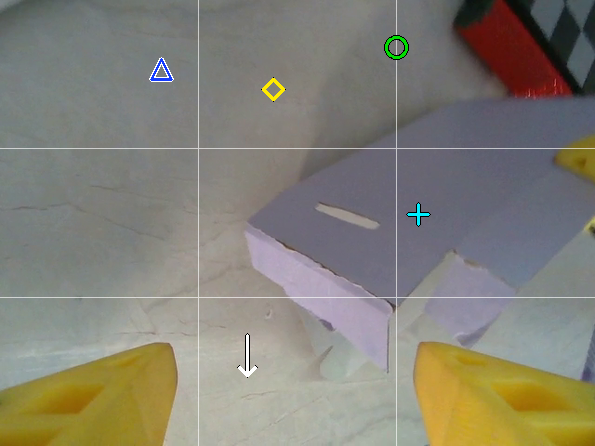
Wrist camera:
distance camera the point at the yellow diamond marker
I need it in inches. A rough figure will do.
11
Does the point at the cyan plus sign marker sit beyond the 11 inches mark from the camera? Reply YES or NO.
NO
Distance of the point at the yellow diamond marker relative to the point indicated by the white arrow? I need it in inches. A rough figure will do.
9
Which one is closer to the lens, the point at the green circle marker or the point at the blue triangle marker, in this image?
point at the blue triangle marker
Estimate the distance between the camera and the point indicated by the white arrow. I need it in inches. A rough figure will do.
12
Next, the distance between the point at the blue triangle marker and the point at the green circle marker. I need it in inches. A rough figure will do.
8
